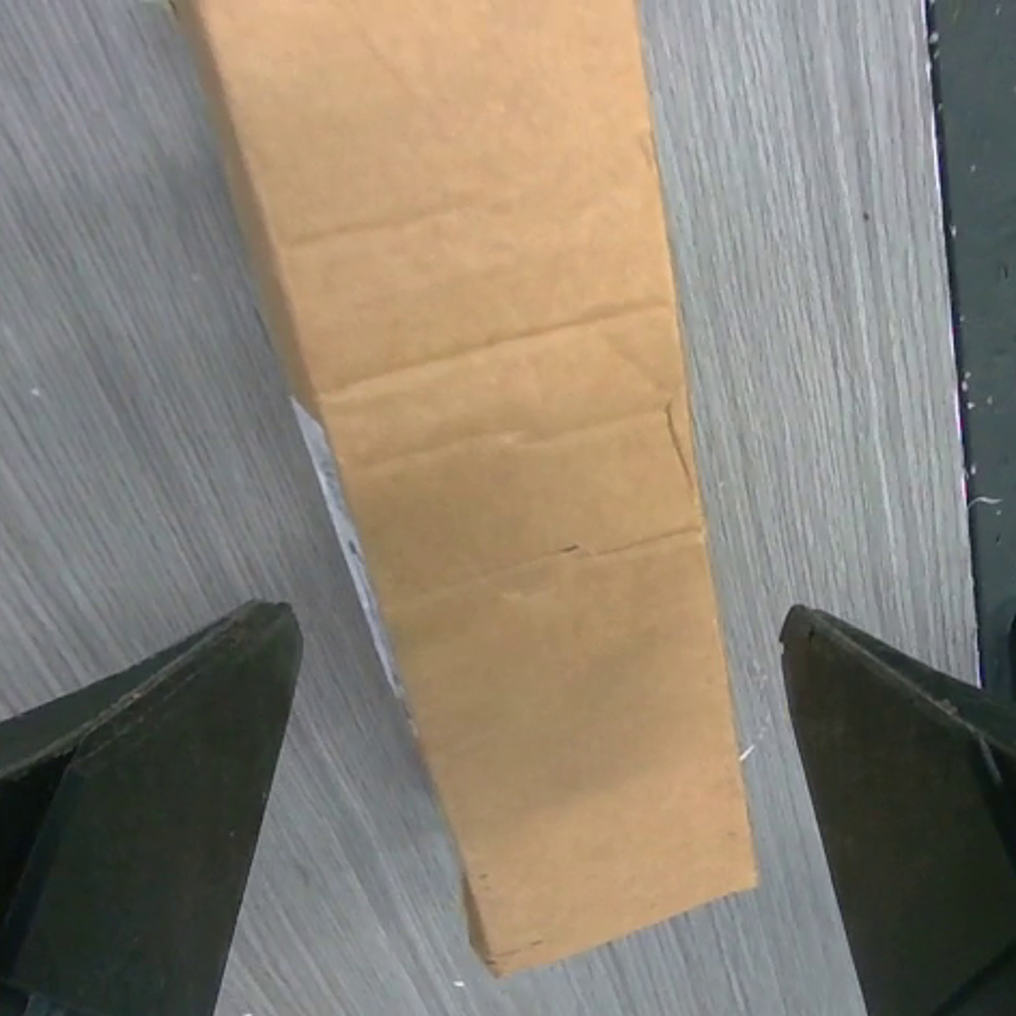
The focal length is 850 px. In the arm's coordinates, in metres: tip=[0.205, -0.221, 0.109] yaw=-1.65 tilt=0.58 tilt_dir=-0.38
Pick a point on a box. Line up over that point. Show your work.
Box: pixel (442, 162)
Spot straight below the gripper: (518, 577)
Error right in the image ≈ -0.013 m
Error up in the image ≈ 0.077 m
Image right, in the arm's axes = (cos(yaw), sin(yaw)) = (cos(-1.65), sin(-1.65)) = (-0.079, -0.997)
Image up, in the arm's axes = (-sin(yaw), cos(yaw)) = (0.997, -0.079)
Move = error right × image right + error up × image up = -0.013 × (-0.079, -0.997) + 0.077 × (0.997, -0.079) = (0.078, 0.007) m
New position = tip + move = (0.205, -0.221) + (0.078, 0.007) = (0.283, -0.214) m
Length of the move = √(0.078² + 0.007²) = 0.078 m
Lined up before the move (within 0.02 m)? 0.078 ≥ 0.02, so no
